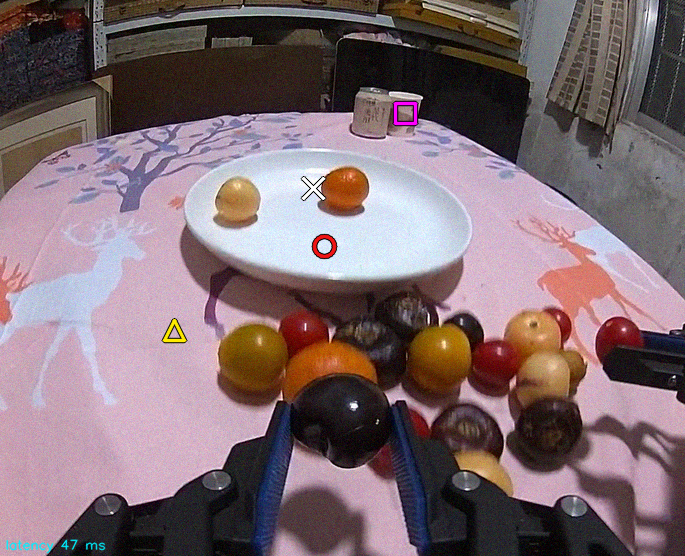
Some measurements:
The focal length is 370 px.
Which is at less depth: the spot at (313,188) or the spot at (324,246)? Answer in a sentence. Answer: It looks like the spot at (324,246) is nearer.
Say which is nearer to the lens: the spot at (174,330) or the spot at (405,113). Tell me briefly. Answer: The spot at (174,330), it seems.
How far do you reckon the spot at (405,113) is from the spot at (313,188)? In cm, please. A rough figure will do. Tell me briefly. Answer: Roughly 35 centimetres.
